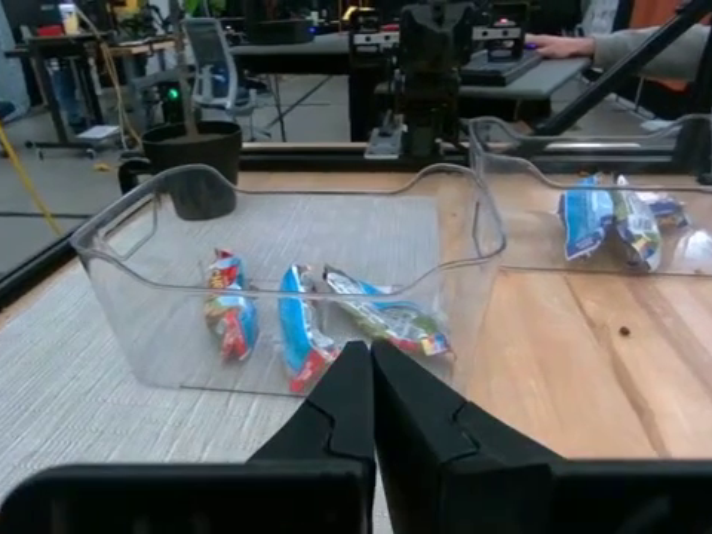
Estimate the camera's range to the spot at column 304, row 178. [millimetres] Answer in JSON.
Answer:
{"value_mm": 699}
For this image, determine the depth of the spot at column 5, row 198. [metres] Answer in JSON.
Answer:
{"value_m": 3.107}
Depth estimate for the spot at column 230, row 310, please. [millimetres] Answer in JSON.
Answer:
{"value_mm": 268}
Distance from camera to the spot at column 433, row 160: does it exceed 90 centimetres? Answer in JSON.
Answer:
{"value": false}
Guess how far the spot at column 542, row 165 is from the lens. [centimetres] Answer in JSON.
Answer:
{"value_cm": 69.5}
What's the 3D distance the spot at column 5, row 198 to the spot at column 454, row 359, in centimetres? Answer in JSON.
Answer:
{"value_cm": 378.8}
